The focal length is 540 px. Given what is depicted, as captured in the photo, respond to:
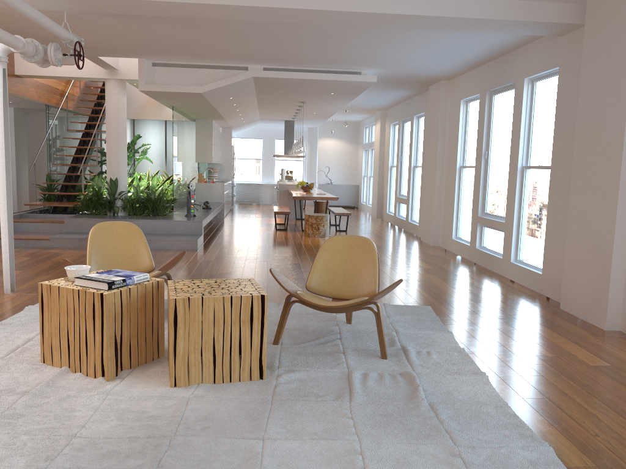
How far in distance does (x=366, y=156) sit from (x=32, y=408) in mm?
14506

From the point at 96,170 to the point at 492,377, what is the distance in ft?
38.6

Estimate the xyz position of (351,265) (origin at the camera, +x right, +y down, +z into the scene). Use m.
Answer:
(0.30, 0.24, 4.14)

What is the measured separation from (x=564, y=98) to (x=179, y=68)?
16.9 ft

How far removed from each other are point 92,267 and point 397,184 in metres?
8.69

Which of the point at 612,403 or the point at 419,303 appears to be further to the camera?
the point at 419,303

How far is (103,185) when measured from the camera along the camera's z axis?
29.6ft

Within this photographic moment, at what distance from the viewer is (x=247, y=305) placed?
3109 mm

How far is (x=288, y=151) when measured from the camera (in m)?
15.2

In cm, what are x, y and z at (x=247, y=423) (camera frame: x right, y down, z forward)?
(-32, 93, 265)

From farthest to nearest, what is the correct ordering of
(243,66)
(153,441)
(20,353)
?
(243,66) → (20,353) → (153,441)

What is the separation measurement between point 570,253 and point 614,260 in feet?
2.00

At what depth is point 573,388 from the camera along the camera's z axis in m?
3.21

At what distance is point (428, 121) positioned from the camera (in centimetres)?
946

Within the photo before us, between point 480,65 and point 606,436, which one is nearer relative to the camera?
point 606,436

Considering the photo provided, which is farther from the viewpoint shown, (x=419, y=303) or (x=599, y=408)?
(x=419, y=303)

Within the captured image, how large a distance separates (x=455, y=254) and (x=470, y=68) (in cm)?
271

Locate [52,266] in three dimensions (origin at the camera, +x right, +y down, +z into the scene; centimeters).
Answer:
(-309, 38, 642)

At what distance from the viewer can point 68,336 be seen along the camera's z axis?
321 cm

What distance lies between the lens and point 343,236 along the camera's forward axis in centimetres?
426

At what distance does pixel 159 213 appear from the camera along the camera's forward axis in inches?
355

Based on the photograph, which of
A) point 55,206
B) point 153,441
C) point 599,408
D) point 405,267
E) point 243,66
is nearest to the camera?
point 153,441

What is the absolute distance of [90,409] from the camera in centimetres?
274
